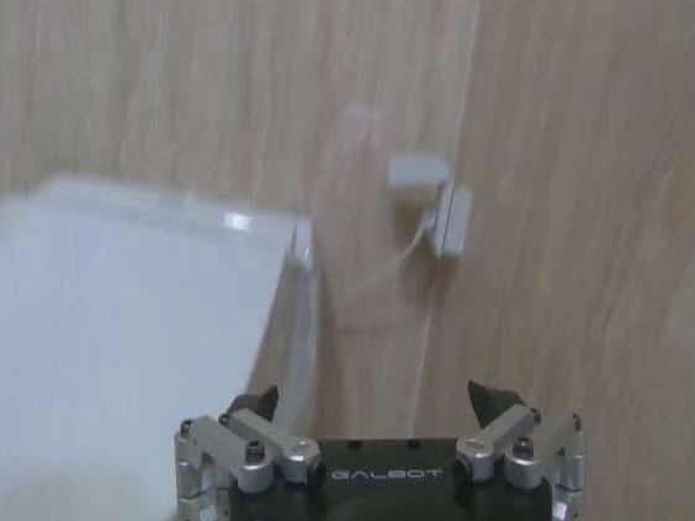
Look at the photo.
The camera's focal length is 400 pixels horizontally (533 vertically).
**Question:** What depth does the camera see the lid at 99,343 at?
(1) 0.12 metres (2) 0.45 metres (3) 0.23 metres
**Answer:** 2

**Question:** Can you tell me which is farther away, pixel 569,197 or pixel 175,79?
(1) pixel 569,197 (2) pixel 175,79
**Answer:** 2

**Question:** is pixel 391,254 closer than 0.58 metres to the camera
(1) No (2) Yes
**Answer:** 1

